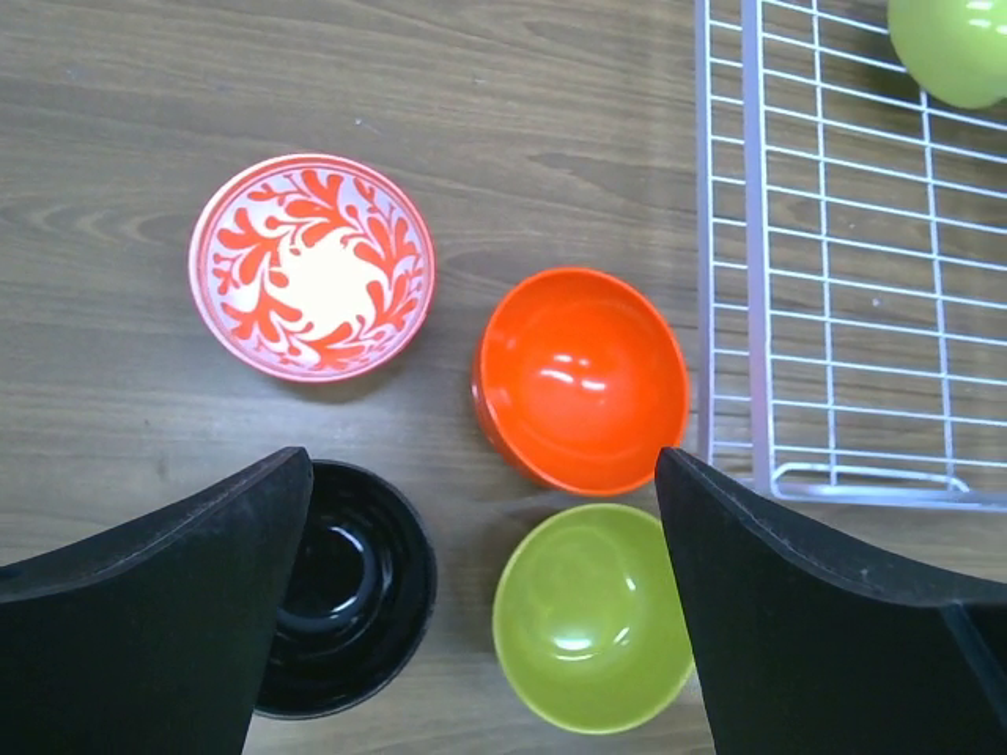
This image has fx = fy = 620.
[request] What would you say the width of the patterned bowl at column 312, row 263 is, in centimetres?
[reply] That'd be about 11.3 centimetres.
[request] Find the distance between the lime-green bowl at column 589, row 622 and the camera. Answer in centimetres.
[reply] About 35.1 centimetres from the camera.
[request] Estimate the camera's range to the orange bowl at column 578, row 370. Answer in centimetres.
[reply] I'd estimate 32.8 centimetres.
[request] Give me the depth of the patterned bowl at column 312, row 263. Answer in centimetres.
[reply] Roughly 33.6 centimetres from the viewpoint.
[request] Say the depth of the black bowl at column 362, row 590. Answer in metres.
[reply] Approximately 0.316 metres.
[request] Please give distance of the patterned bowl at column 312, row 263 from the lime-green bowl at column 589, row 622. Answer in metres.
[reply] About 0.254 metres apart.
